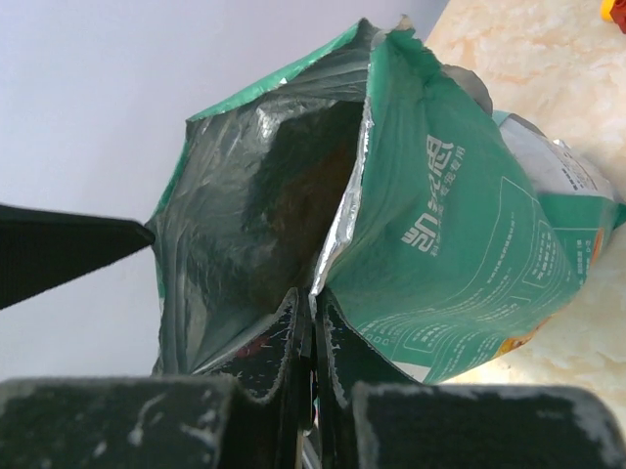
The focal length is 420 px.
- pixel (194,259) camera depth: 16cm
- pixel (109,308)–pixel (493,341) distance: 64cm
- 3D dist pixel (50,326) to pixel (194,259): 65cm
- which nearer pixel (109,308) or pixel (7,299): pixel (7,299)
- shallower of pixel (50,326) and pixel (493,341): pixel (493,341)
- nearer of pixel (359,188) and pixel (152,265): pixel (359,188)
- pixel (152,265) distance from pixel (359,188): 65cm
